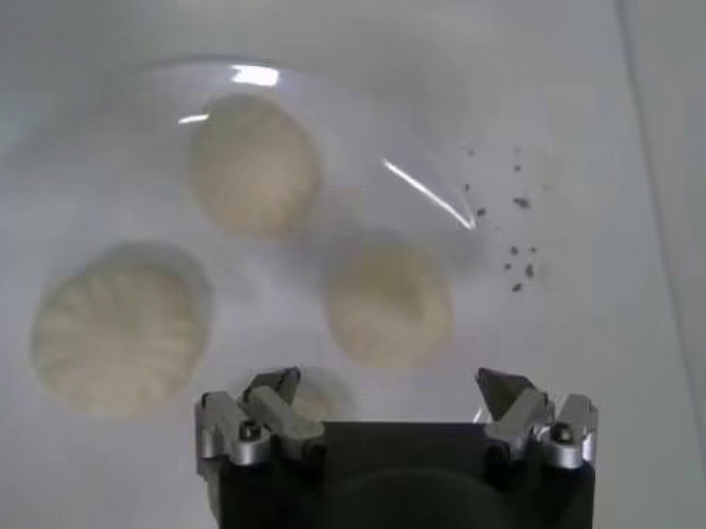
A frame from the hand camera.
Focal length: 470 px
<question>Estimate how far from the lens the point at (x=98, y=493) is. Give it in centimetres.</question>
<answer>25.1 cm.</answer>
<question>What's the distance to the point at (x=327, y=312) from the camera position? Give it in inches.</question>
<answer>12.1 in.</answer>
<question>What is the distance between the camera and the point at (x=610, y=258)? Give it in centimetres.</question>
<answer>37.5 cm.</answer>
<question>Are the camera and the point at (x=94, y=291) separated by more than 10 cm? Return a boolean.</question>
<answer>True</answer>
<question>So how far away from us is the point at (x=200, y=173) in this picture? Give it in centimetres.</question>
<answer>29.8 cm.</answer>
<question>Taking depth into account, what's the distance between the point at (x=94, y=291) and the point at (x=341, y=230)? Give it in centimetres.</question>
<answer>15.3 cm.</answer>
